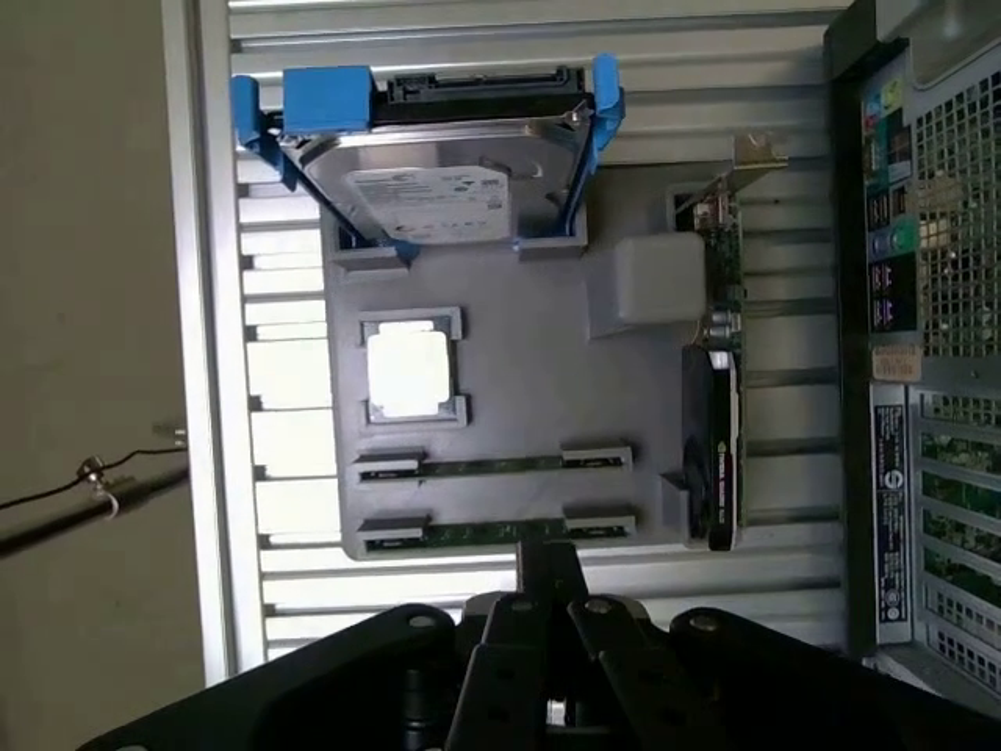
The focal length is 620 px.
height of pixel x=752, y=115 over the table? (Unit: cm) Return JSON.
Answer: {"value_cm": 0.0}
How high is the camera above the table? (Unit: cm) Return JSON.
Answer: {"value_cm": 34.6}
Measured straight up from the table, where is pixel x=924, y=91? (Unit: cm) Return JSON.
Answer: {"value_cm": 6.4}
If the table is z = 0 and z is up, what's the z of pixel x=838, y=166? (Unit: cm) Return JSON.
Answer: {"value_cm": 1.6}
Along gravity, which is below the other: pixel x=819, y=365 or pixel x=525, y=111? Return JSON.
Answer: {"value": "pixel x=819, y=365"}
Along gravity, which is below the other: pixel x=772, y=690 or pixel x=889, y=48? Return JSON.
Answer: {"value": "pixel x=889, y=48"}
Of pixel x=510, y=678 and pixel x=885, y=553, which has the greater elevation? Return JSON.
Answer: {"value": "pixel x=510, y=678"}
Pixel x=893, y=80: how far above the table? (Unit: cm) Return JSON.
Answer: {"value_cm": 4.3}
